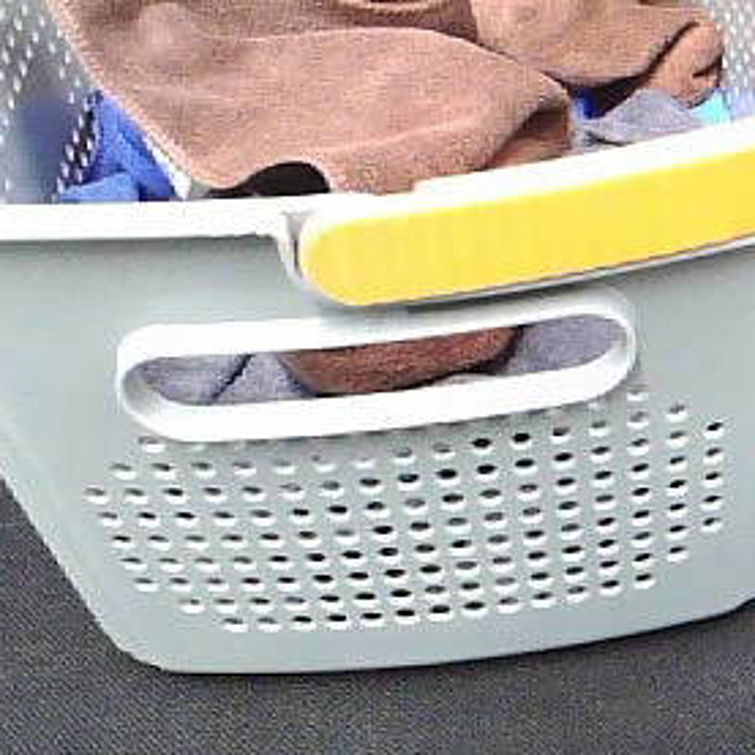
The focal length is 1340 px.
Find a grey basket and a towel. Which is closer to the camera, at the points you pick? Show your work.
Grey basket: pixel (451, 497), depth ≈ 35.8 cm
Towel: pixel (325, 64), depth ≈ 44.5 cm
Comparison: 35.8 < 44.5
Answer: grey basket
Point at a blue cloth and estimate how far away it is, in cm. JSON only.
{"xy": [124, 156], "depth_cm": 49.1}
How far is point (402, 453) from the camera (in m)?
0.342
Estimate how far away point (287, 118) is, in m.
0.436
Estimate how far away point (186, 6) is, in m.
0.450
